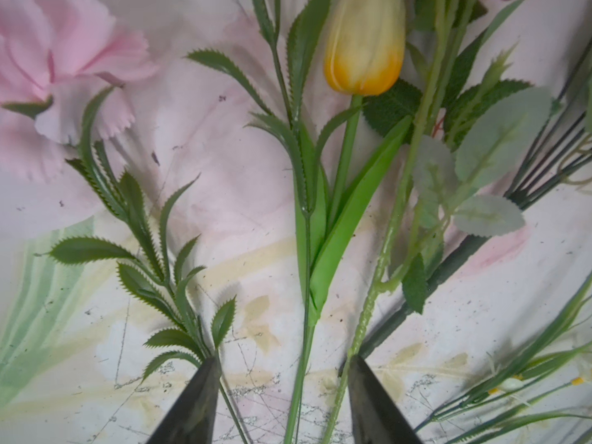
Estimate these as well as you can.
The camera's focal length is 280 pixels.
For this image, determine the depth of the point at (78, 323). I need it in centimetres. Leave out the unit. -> 14.4
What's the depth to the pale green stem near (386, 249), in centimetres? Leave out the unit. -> 14.5
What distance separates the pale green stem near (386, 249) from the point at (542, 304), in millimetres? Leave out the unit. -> 158
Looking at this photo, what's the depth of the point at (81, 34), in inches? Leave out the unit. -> 3.0
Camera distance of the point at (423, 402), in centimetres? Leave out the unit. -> 22.1
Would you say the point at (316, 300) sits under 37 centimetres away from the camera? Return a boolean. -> true
